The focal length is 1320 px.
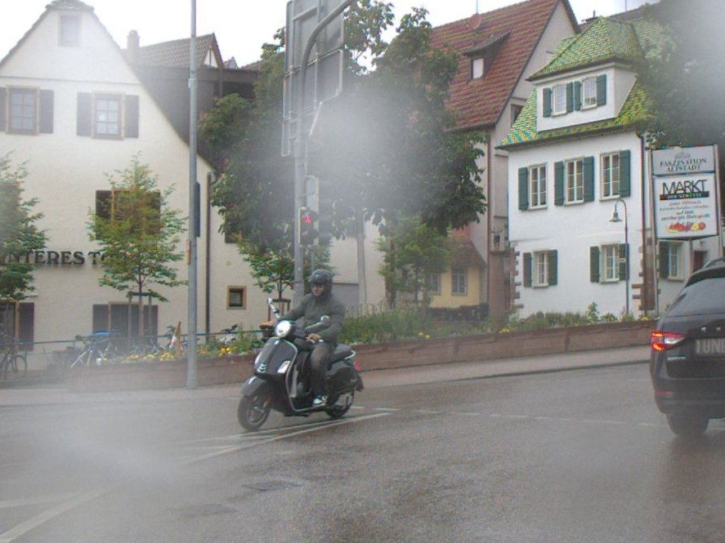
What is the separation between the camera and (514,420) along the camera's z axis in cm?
1305

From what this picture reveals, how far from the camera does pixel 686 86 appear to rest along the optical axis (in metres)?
32.2

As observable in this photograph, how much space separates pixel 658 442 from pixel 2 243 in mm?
28368

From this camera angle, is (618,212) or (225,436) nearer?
(225,436)

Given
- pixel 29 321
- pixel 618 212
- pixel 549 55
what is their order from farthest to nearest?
pixel 549 55 → pixel 618 212 → pixel 29 321

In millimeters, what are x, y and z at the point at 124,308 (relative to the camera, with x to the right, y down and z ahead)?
(-7950, 1176, 44085)

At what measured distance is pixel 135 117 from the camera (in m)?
40.2

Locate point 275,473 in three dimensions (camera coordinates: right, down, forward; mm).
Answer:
(-677, 1484, 10163)

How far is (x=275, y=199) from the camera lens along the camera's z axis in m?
26.8

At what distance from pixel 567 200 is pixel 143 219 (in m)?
20.3

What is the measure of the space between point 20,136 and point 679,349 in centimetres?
3213

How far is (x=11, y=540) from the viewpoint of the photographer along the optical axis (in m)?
7.65

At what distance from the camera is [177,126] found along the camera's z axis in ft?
133

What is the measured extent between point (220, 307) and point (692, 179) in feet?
56.6

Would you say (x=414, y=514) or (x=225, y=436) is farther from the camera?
(x=225, y=436)

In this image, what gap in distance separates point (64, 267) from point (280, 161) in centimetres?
1522

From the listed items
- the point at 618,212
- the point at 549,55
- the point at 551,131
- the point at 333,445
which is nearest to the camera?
the point at 333,445

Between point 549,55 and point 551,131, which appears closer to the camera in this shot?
point 551,131

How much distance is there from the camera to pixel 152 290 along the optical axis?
4007cm

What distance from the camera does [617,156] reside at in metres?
50.0

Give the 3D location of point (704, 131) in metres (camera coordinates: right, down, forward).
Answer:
(8.37, -3.25, 32.35)

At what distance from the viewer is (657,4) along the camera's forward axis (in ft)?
115

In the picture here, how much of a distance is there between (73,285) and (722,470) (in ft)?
105
